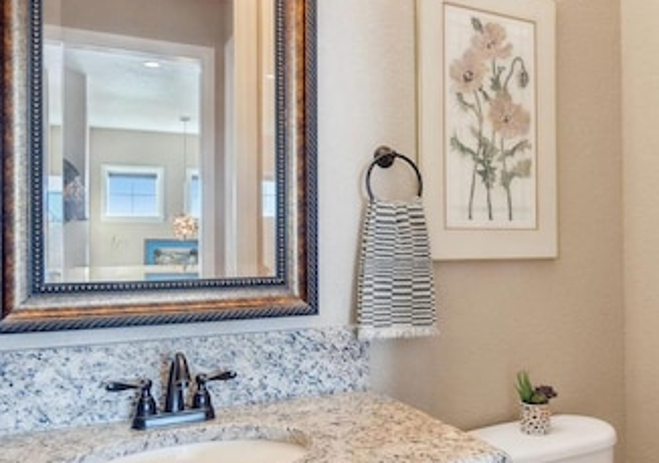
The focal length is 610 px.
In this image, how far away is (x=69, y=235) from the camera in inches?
46.8

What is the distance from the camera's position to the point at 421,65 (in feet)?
4.85

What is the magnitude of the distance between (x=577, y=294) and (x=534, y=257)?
7.6 inches

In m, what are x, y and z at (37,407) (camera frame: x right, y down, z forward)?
(-0.50, 0.31, 1.14)

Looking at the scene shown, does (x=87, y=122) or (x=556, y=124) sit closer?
(x=87, y=122)

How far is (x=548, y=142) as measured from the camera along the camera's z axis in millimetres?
1609

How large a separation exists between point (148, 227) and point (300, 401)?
0.46 m

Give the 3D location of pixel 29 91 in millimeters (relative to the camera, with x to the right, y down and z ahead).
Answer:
(-516, -241, 1176)

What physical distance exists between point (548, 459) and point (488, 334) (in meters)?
0.36

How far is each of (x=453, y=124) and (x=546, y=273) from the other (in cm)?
49

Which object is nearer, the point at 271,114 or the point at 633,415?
the point at 271,114

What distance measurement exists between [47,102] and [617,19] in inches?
60.0

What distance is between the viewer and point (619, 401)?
1684mm

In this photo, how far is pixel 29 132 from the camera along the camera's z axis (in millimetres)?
1173

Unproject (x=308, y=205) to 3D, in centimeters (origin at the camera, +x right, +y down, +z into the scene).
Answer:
(-4, -5, 134)

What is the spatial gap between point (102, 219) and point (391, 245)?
58 cm

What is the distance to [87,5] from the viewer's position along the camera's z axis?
1.23 m

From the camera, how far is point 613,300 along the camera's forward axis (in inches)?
66.7

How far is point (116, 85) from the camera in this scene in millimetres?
1235

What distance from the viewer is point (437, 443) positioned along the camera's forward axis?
37.7 inches
